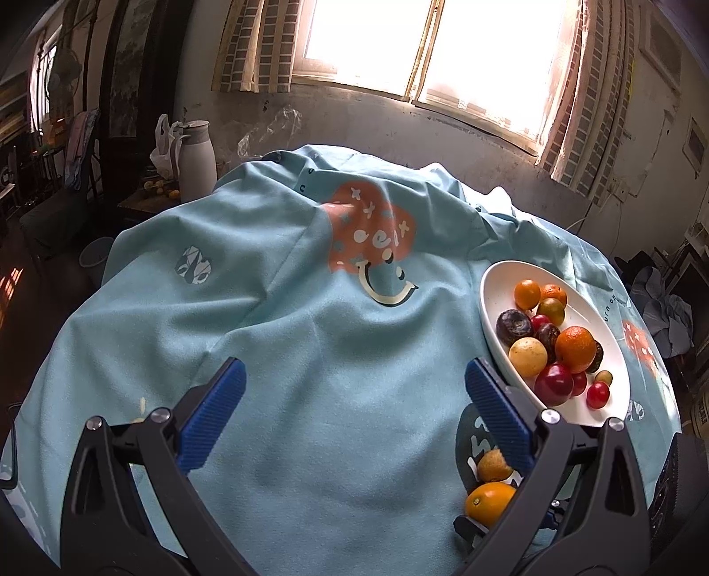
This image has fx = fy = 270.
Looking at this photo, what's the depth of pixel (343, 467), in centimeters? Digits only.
14.2
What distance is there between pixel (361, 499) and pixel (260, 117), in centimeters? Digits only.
125.8
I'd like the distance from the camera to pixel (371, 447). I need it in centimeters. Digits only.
15.5
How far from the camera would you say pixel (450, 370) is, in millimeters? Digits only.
217
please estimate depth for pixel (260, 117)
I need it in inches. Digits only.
38.2
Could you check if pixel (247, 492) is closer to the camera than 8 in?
Yes.
